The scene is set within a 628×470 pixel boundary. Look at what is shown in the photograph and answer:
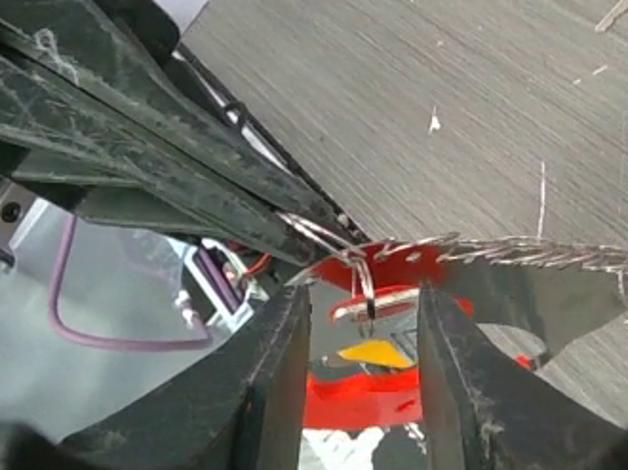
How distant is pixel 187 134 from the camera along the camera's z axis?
15.5 centimetres

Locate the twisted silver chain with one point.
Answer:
(554, 254)

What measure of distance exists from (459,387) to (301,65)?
0.60 meters

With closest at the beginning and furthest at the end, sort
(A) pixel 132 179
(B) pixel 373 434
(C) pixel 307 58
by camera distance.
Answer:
(A) pixel 132 179 → (B) pixel 373 434 → (C) pixel 307 58

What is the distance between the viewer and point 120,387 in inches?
26.96

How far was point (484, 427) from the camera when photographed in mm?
79

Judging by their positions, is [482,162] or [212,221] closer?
[212,221]

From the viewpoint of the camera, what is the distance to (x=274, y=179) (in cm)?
15.9

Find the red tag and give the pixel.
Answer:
(345,402)

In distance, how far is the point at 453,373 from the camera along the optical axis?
0.10 m

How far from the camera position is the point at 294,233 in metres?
0.16

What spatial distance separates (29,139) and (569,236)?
0.40 meters

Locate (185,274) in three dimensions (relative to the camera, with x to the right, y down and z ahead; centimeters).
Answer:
(-11.3, 3.5, 67.8)

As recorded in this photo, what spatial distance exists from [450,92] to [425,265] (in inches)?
16.58

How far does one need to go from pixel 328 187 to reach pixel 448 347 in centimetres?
50.7

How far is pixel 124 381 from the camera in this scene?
2.246ft

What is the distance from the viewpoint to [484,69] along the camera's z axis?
55.3cm

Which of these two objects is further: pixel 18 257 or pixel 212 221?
pixel 18 257

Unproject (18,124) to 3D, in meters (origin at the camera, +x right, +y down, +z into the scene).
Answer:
(-0.058, -0.022, 0.150)
